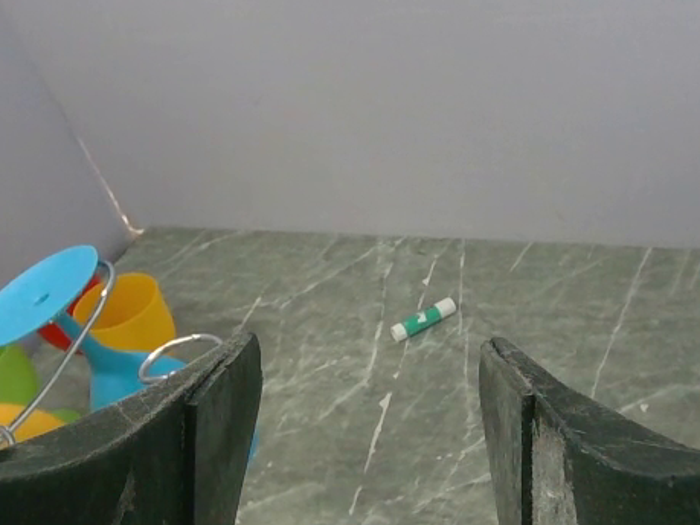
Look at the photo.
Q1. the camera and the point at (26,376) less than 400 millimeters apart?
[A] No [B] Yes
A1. [A]

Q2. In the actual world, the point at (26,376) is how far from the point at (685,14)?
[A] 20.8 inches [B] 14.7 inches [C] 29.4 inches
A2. [C]

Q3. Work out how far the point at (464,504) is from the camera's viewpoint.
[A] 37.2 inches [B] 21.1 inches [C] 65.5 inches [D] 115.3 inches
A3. [B]

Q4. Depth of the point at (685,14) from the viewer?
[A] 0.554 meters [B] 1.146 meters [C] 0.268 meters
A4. [A]

